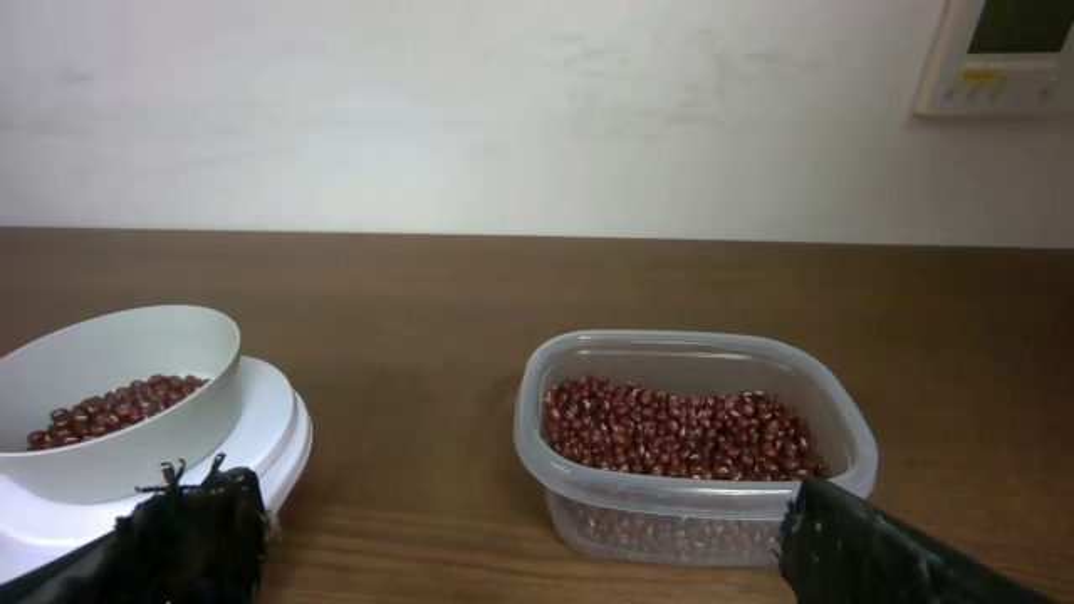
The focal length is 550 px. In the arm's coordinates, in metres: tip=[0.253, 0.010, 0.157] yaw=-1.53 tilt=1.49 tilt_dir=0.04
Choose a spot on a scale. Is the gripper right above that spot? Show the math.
Scale: at (46, 527)
Going straight down, the gripper lands: below the picture
Gap right in the picture ≈ -0.227 m
Gap up in the picture ≈ 0.097 m
Picture right, in the arm's axes = (cos(yaw), sin(yaw)) = (cos(-1.53), sin(-1.53)) = (0.041, -0.999)
Picture up, in the arm's axes = (-sin(yaw), cos(yaw)) = (0.999, 0.041)
Move = gap right × picture right + gap up × picture up = -0.227 × (0.041, -0.999) + 0.097 × (0.999, 0.041) = (0.088, 0.231) m
Target = tip + move = (0.253, 0.010) + (0.088, 0.231) = (0.341, 0.241) m
Distance to move = √(0.088² + 0.231²) = 0.247 m
Lined up (within 0.02 m)? 0.247 ≥ 0.02, so no
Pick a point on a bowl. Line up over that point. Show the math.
Bowl: at (173, 341)
Going straight down, the gripper lands: below the picture
Gap right in the picture ≈ -0.220 m
Gap up in the picture ≈ 0.203 m
Picture right, in the arm's axes = (cos(yaw), sin(yaw)) = (cos(-1.53), sin(-1.53)) = (0.041, -0.999)
Picture up, in the arm's axes = (-sin(yaw), cos(yaw)) = (0.999, 0.041)
Move = gap right × picture right + gap up × picture up = -0.220 × (0.041, -0.999) + 0.203 × (0.999, 0.041) = (0.194, 0.228) m
Target = tip + move = (0.253, 0.010) + (0.194, 0.228) = (0.447, 0.238) m
Distance to move = √(0.194² + 0.228²) = 0.299 m
Already lined up (within 0.02 m)? 0.299 ≥ 0.02, so no
